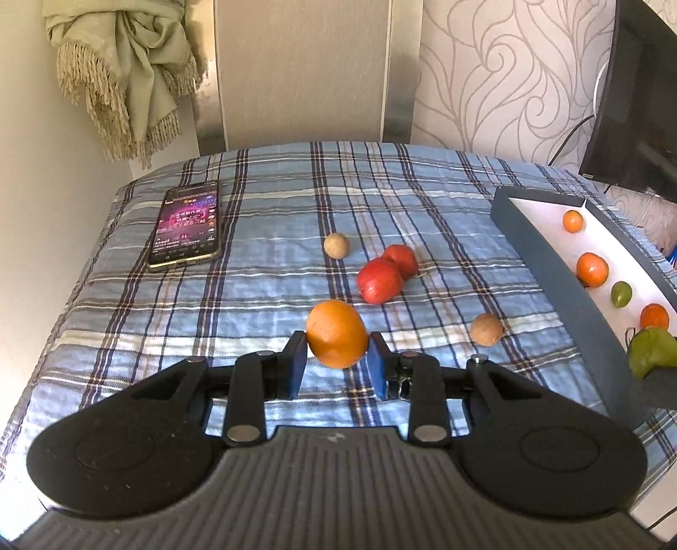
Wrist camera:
What is the direct line distance between the phone near (186, 224) and the fringed cloth near (123, 72)?

Around 9.5 inches.

Pick the nearer of the surface at (490, 323) and the phone near (186, 224).

The surface at (490, 323).

How far is the fringed cloth near (123, 72) from where the picture was taken?

Around 11.1 inches.

Can you tell how far the surface at (249, 397) is from the camera?

Around 2.9 inches.

need distance the surface at (490, 323) to the surface at (304, 101)

Around 18.0 inches.

The surface at (596, 257) further away than the surface at (304, 101)?

No.

What depth would a depth sensor at the camera report for the surface at (536, 64)?

Around 18.7 inches.

